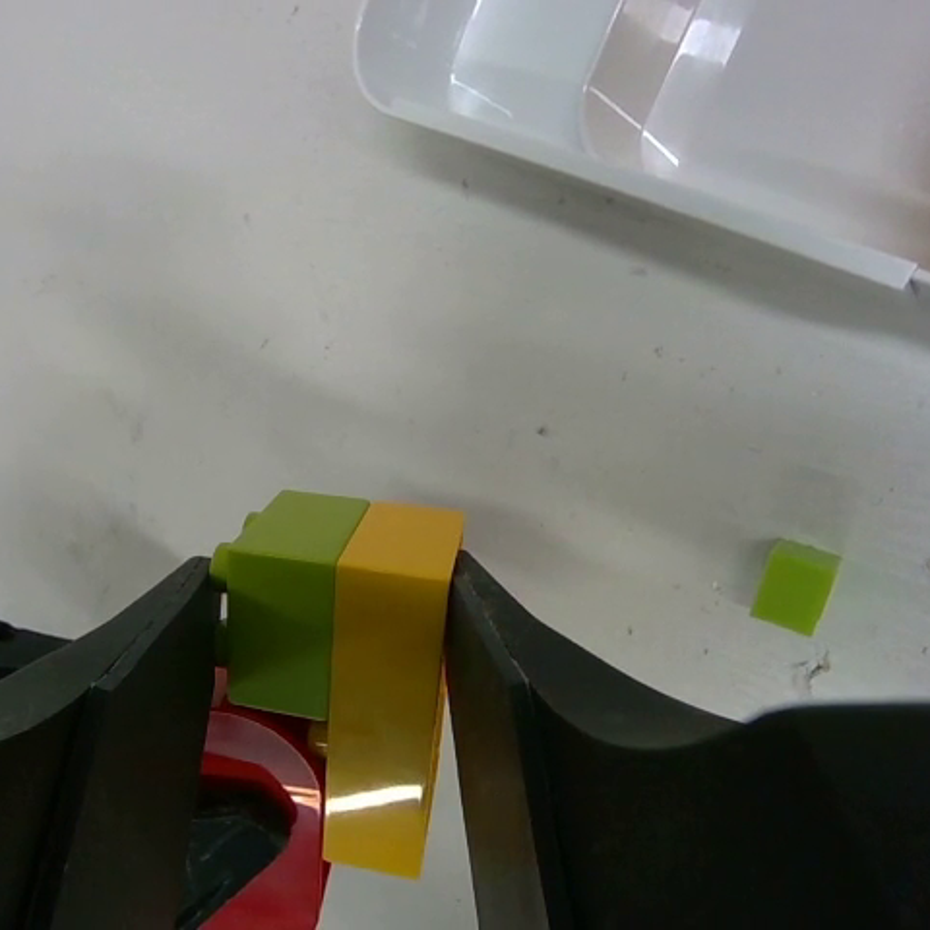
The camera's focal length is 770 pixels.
Suppose the planner flips the frame vertically. Which side, left or right, holds the glossy lime green brick near (801, 576)?
A: left
B: right
B
Suppose I mirror this picture across its horizontal axis. Would the smooth white tray near (801, 124) then appear on the left or right?
A: left
B: right
B
